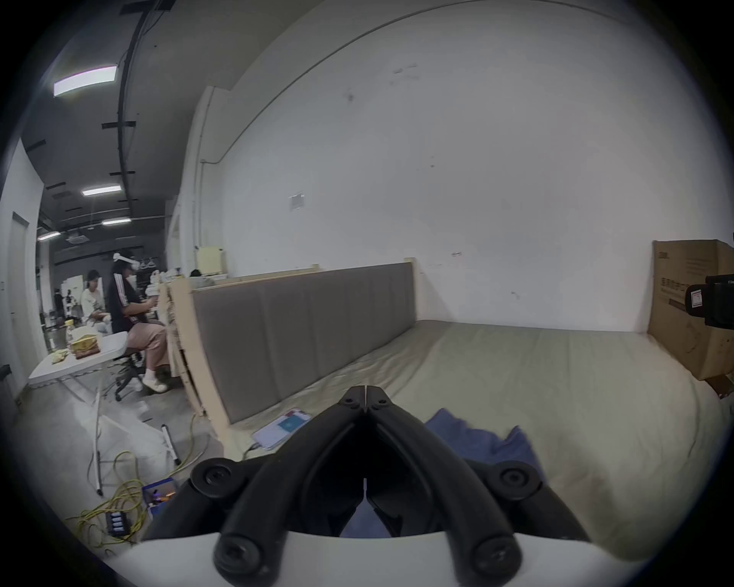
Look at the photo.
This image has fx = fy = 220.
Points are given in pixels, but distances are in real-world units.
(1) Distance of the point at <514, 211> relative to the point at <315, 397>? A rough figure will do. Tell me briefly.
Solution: Close to 123 cm.
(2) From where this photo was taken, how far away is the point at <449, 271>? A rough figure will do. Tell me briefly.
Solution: About 120 cm from the camera.
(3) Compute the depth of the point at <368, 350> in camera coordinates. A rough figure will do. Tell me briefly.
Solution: 89 cm from the camera.
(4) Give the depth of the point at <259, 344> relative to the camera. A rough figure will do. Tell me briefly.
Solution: Estimated at 51 cm.
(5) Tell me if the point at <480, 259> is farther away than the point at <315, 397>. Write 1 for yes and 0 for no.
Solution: 1
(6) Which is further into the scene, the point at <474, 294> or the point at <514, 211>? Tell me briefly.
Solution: The point at <474, 294> sits farther back.
